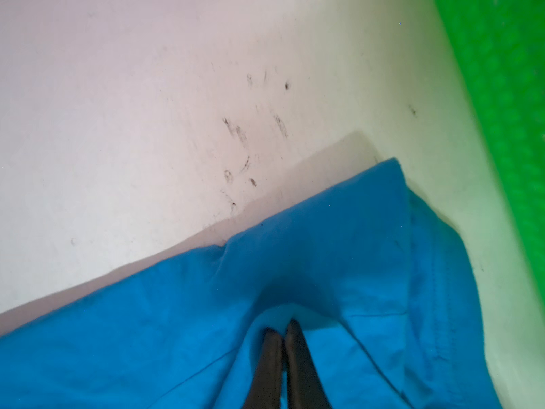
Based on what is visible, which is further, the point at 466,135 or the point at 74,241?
the point at 74,241

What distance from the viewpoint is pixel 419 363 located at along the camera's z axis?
115 millimetres

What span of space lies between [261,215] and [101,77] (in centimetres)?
12.0

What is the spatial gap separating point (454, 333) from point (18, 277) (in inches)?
9.71

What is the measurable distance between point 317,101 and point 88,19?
0.142m

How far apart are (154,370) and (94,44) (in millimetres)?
178

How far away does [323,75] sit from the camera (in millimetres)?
126

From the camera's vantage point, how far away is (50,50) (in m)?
0.140

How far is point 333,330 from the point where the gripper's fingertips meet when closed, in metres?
0.030

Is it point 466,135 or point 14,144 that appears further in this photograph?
point 14,144

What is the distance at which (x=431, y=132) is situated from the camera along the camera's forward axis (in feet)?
0.396

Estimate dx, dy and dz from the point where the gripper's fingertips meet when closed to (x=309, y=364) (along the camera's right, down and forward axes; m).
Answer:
(0.009, -0.005, -0.026)

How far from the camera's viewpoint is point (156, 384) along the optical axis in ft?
0.416

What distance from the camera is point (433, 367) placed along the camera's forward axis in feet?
0.373

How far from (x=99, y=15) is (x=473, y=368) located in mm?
272

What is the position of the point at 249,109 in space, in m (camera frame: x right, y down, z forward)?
(-0.013, -0.050, 0.130)

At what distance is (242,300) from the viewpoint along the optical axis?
11.4 cm

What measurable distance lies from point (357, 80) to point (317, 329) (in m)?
0.122

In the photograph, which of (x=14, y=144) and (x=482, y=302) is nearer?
(x=482, y=302)

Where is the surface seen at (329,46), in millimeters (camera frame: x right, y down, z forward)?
(32, -81, 125)

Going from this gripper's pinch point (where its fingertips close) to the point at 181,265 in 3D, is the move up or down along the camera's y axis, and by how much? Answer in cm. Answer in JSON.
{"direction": "up", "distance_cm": 1.9}

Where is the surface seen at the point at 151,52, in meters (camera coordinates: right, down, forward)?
(-0.069, -0.082, 0.135)

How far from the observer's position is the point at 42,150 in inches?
5.55

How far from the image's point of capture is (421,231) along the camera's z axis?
110 mm

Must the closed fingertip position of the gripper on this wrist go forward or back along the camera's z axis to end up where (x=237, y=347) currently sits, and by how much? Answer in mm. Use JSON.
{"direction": "forward", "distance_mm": 25}
